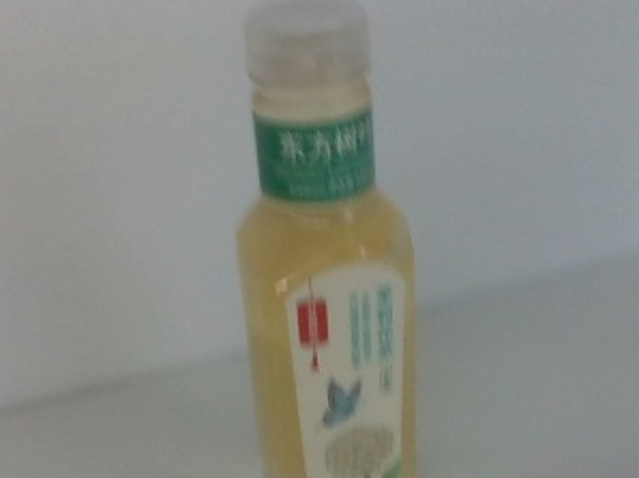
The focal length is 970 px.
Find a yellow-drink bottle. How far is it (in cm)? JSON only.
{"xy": [333, 294], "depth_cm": 33.3}
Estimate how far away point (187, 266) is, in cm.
48.9
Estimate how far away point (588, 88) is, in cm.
51.1
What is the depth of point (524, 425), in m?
0.473
